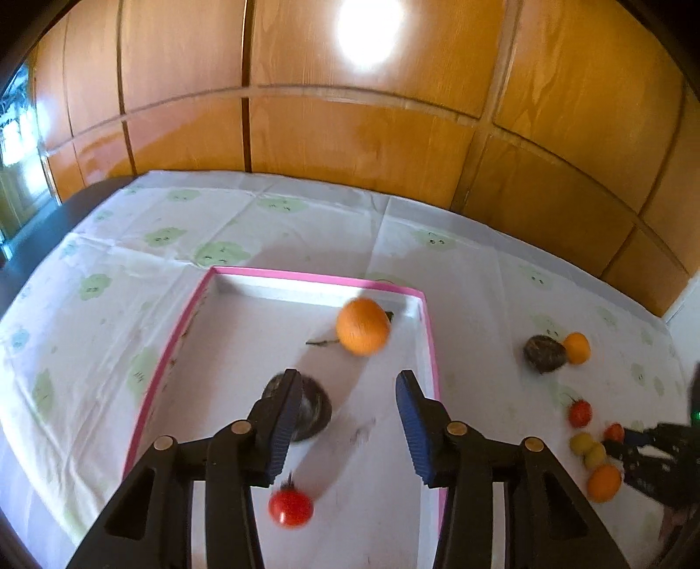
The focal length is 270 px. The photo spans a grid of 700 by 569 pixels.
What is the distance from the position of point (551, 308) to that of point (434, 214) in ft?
0.72

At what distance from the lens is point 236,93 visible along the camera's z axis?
32.0 cm

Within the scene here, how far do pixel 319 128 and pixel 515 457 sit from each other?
0.45 m

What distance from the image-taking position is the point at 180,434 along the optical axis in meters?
0.14

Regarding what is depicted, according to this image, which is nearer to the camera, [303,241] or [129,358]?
[129,358]

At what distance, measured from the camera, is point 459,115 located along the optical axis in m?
0.29

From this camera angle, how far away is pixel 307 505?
0.12 metres

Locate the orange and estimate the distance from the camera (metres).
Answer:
[363, 326], 0.187 metres

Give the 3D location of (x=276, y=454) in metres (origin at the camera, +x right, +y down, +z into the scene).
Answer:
(-0.021, 0.045, 0.069)

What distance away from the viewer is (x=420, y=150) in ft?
1.14

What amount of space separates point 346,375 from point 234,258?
0.17m

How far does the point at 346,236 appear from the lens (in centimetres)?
30.7

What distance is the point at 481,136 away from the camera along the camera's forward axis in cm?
30.5

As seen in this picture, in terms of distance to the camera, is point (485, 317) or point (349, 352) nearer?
point (349, 352)

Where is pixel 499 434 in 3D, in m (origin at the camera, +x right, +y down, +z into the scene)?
(0.121, 0.103, 0.172)

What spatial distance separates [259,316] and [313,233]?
132mm

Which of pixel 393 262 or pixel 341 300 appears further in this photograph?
pixel 393 262

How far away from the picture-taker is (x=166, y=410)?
149 mm
